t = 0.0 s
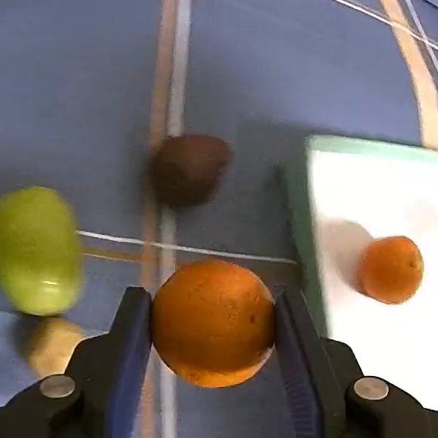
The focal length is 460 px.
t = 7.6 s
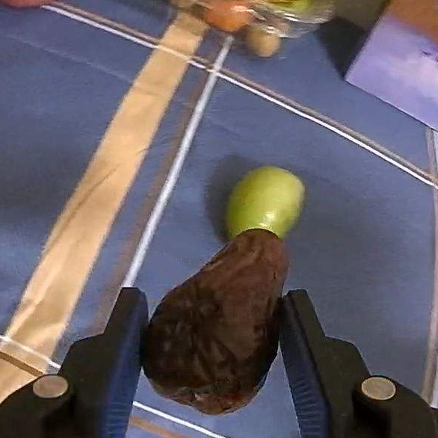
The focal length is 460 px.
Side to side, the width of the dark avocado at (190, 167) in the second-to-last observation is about four centimetres.
